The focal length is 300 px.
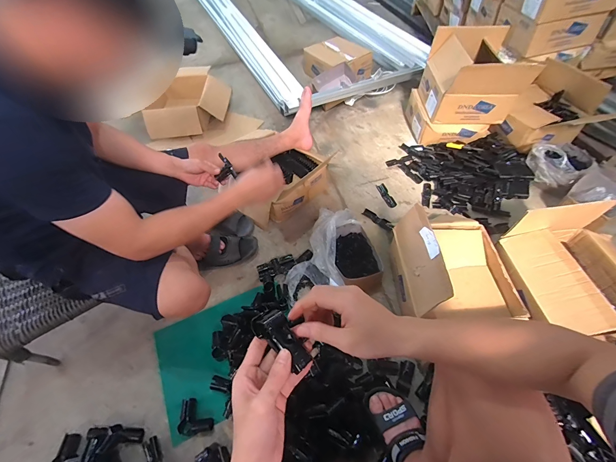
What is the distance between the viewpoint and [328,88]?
4.804 ft

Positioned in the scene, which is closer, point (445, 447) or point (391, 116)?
point (445, 447)

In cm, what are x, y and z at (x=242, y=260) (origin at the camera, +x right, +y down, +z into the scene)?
(-23.0, 10.4, 103.9)

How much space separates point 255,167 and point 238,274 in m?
0.423

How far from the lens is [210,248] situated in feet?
3.301

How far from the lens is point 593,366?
34.3 cm

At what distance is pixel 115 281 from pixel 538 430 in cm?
78.6

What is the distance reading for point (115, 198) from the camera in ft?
1.918

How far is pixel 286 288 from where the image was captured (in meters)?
0.963

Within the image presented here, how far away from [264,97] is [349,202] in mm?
848

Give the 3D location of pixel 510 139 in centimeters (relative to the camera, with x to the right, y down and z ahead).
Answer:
(91.4, -41.2, 134.3)

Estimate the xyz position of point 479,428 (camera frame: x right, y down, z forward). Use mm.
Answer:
(234, 270, 408)

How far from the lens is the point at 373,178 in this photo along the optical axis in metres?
1.262

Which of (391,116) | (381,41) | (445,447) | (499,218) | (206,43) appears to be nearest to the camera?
(445,447)

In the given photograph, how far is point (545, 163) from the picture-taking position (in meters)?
1.146

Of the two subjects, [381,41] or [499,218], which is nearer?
[499,218]

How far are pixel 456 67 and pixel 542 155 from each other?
47.6cm

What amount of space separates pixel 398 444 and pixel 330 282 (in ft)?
1.448

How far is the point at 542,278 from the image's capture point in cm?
80.7

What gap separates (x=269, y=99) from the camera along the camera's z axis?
1611mm

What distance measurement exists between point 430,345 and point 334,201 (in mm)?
895

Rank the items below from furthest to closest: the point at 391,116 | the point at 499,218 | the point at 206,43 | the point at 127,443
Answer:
the point at 206,43
the point at 391,116
the point at 499,218
the point at 127,443

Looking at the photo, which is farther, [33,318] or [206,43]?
[206,43]
